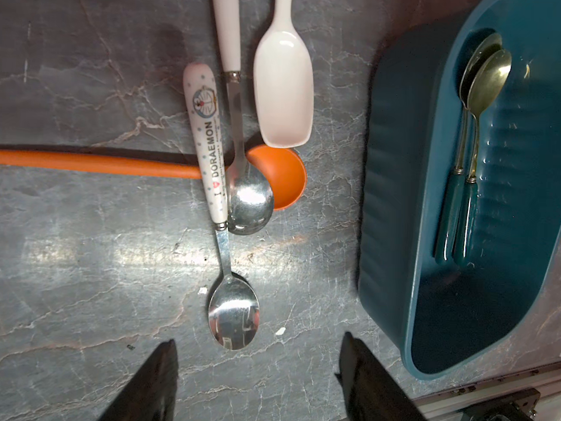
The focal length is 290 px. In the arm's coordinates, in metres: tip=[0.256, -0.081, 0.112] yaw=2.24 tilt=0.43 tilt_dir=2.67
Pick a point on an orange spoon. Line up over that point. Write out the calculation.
Orange spoon: pixel (279, 162)
Spot straight below the gripper: (199, 231)
Offset right in the picture ≈ 0.049 m
Offset up in the picture ≈ 0.039 m
Picture right, in the arm's axes = (cos(yaw), sin(yaw)) = (cos(2.24), sin(2.24)) = (-0.620, 0.784)
Picture up, in the arm's axes = (-sin(yaw), cos(yaw)) = (-0.784, -0.620)
Move = offset right × picture right + offset up × picture up = 0.049 × (-0.620, 0.784) + 0.039 × (-0.784, -0.620) = (-0.061, 0.014) m
Target = tip + move = (0.256, -0.081) + (-0.061, 0.014) = (0.195, -0.067) m
Length of the move = √((-0.061)² + 0.014²) = 0.063 m
Lined up to begin with (within 0.02 m)? 0.063 ≥ 0.02, so no
